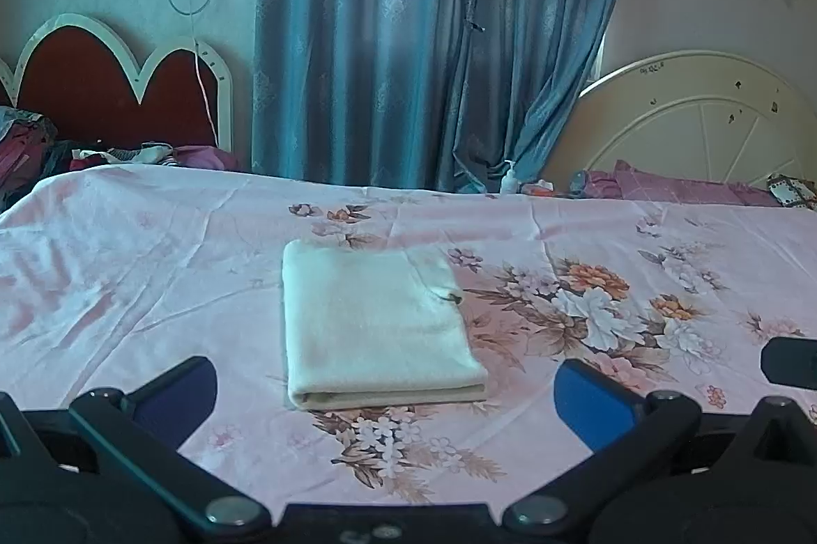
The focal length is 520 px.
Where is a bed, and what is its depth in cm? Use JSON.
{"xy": [53, 269], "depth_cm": 56.3}
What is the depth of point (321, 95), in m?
1.847
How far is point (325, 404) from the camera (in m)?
0.430
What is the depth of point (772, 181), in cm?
201.5
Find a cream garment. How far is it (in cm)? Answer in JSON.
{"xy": [377, 324], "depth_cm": 51.0}
